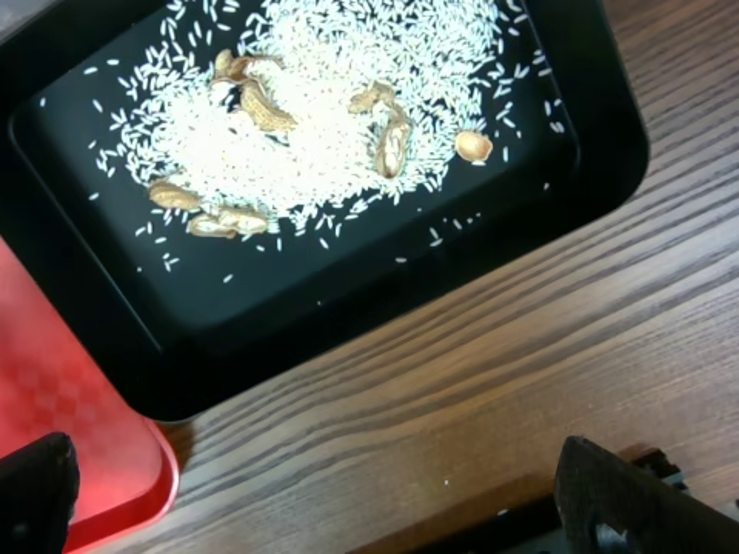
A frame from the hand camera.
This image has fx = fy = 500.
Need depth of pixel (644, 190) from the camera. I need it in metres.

It's 0.266 m away.

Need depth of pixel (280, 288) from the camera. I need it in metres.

It's 0.268 m away.

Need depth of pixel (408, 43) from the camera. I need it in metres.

It's 0.233 m away.

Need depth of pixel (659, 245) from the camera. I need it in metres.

It's 0.276 m away.

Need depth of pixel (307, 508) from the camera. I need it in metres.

It's 0.318 m away.

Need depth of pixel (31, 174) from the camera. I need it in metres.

It's 0.237 m away.

